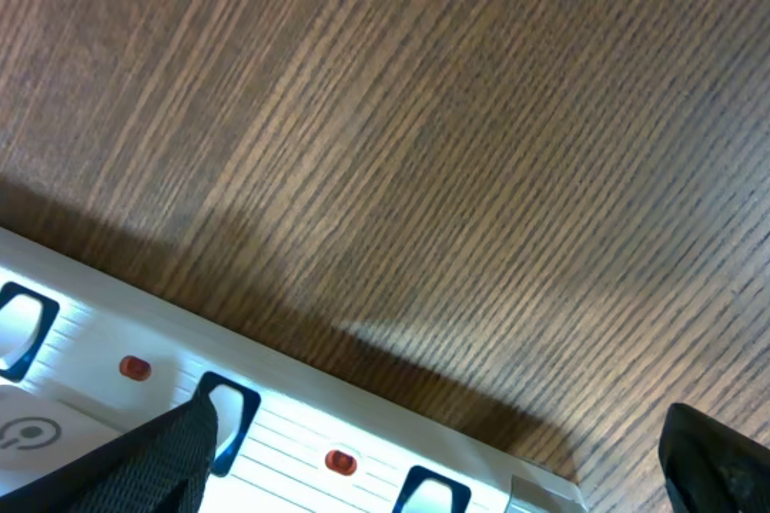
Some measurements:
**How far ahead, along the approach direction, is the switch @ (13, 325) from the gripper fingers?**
About 2.2 cm.

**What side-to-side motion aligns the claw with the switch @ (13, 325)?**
Left: 10.4 cm.

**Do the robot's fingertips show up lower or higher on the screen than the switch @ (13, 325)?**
Lower.

